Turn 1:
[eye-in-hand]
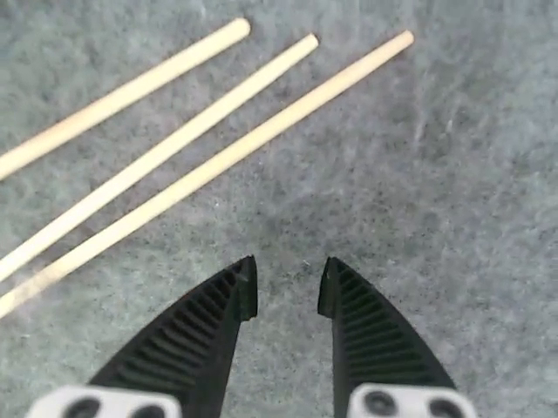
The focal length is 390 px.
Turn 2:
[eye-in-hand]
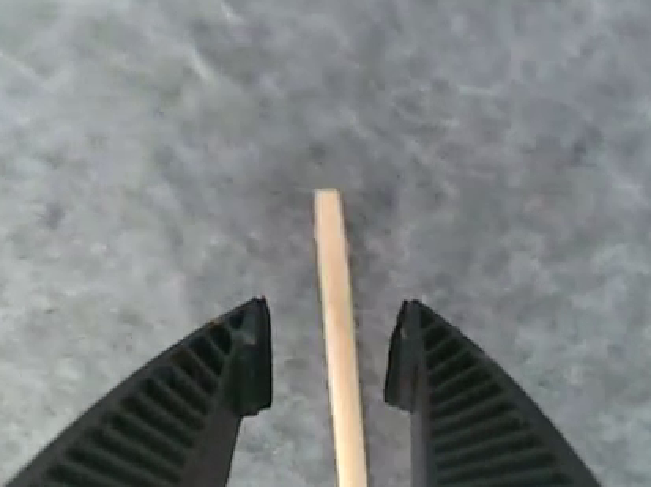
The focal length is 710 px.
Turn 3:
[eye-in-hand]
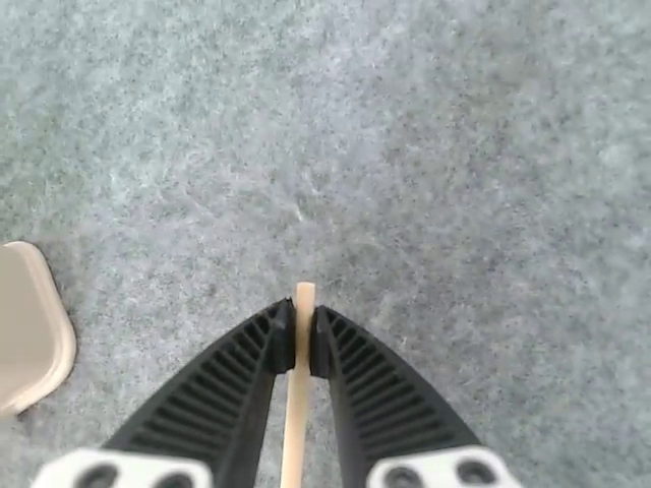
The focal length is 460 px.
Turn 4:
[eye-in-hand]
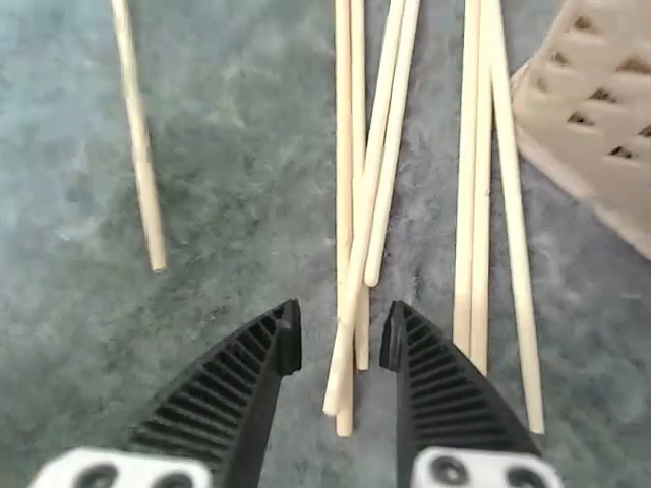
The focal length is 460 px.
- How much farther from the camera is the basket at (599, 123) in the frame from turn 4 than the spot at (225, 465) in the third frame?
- 60 mm.
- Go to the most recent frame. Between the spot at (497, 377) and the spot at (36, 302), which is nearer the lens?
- The spot at (497, 377).
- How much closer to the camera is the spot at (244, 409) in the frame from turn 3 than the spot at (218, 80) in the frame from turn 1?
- 36 mm.
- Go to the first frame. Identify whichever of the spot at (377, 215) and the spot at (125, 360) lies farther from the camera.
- The spot at (377, 215).
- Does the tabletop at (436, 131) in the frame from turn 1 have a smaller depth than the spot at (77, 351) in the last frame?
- Yep.
